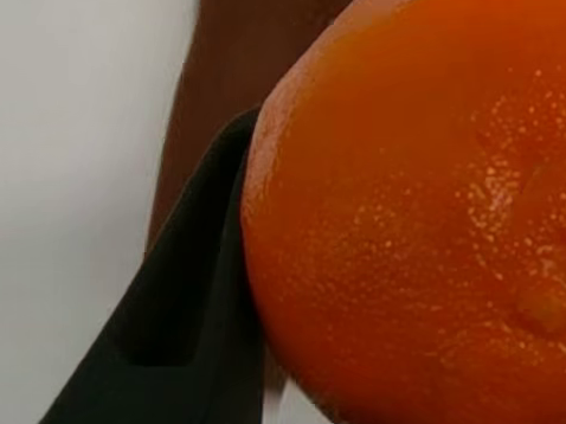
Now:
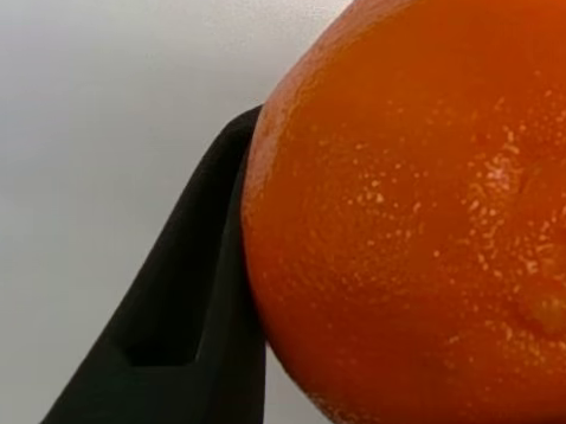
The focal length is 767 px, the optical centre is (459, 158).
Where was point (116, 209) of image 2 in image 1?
out of view
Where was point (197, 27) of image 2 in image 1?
out of view
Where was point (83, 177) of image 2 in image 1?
out of view
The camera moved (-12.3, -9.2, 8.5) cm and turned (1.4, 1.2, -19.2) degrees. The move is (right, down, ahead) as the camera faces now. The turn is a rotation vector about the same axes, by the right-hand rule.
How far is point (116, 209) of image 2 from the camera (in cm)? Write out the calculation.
In image 1: out of view, so can't triangulate
Estimated depth: about 18.1 cm
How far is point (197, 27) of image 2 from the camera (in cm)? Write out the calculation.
In image 1: out of view, so can't triangulate
Estimated depth: about 17.9 cm
